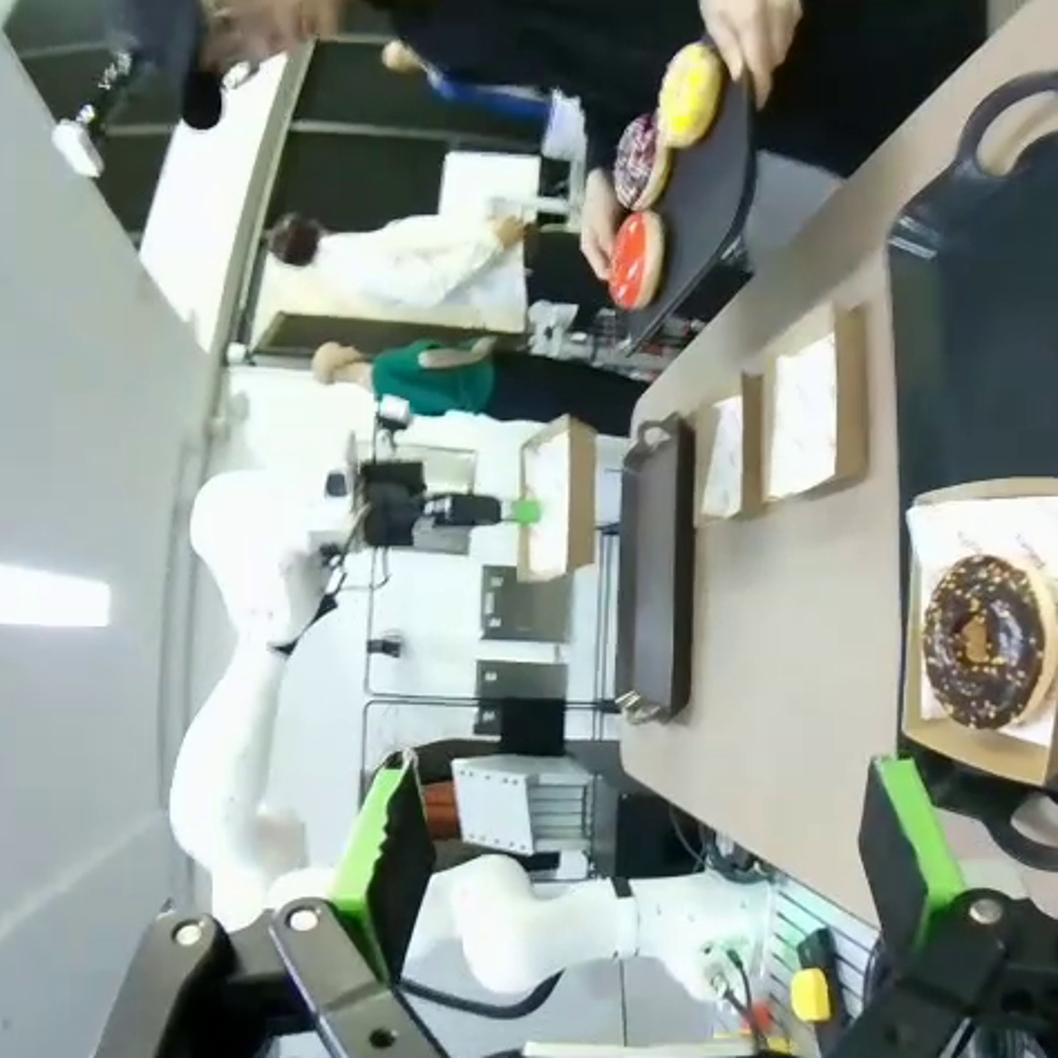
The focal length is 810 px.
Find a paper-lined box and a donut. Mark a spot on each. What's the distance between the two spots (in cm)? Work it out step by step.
Paper-lined box: pixel (558, 457), depth ≈ 75.2 cm
Donut: pixel (989, 620), depth ≈ 39.2 cm
Difference in the image plane ≈ 28.1 cm
Depth difference = 75.2 − 39.2 = 36.0 cm
Total distance = √(difference in the image plane² + depth difference²) = √(28.1² + 36.0²) = 45.7 cm
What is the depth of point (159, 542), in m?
3.534
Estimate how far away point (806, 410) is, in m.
0.659
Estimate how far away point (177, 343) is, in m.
3.552
